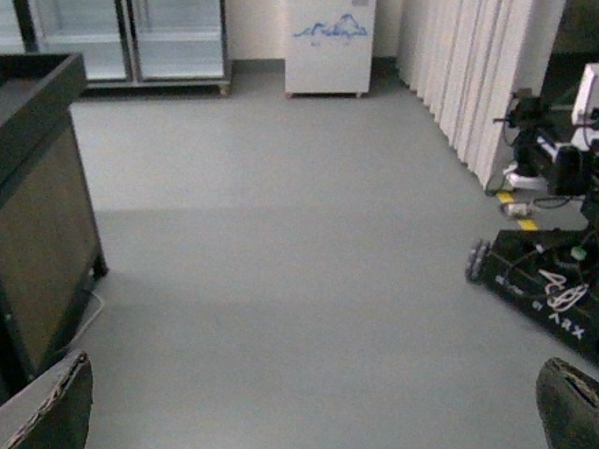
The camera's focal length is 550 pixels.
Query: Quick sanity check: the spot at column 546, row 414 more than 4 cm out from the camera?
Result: Yes
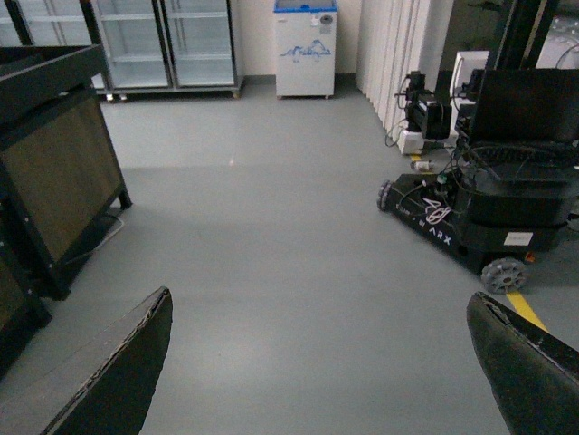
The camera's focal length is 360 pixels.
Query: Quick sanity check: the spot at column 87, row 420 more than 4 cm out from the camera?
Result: Yes
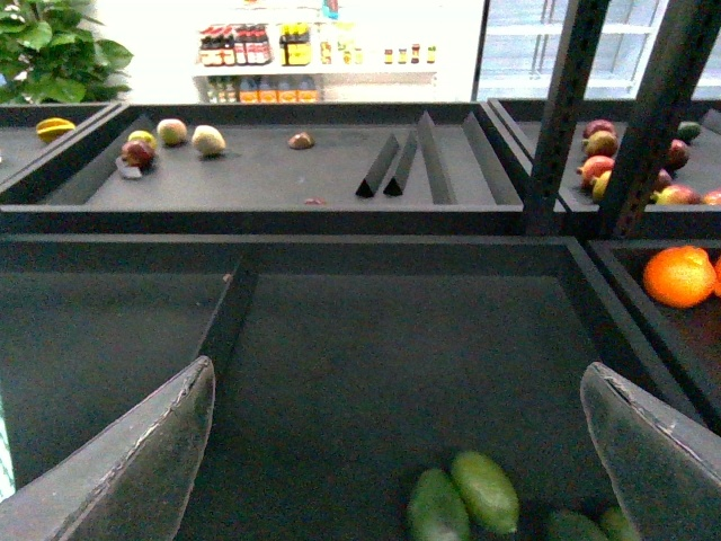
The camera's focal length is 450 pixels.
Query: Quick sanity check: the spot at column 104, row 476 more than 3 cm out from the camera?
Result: Yes
